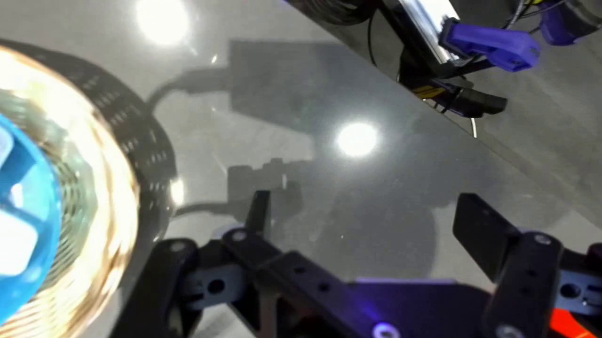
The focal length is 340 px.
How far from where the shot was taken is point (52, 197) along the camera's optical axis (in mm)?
154

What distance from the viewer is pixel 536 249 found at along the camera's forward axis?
10.9 cm

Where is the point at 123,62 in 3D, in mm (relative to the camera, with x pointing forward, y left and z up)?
(202, 104, 63)

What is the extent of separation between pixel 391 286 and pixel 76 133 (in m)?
0.151

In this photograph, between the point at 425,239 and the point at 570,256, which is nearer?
the point at 570,256

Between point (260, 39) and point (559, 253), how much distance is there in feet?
0.634

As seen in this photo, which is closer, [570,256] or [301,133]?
[570,256]

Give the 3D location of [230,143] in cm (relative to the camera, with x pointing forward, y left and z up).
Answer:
(22.2, 4.6, 1.6)

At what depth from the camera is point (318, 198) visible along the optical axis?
0.242m

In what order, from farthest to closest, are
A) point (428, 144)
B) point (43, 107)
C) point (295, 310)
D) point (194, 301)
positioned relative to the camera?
point (428, 144) > point (43, 107) > point (194, 301) > point (295, 310)

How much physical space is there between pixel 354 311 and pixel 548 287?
52 millimetres

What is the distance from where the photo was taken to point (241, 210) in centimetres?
22.8

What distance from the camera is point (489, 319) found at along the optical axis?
0.073 metres

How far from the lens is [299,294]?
0.082 metres

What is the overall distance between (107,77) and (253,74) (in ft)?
0.280

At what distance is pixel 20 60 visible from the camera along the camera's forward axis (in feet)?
0.473

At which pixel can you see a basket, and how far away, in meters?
(113, 187), 0.162 meters

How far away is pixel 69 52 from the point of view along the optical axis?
19.4cm
